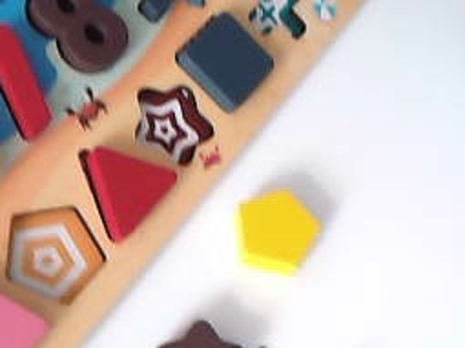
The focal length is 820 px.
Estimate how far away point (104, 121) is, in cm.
32.2
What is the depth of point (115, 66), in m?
0.330
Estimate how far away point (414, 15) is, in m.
0.414
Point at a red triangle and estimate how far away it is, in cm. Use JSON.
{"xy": [128, 184], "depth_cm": 31.3}
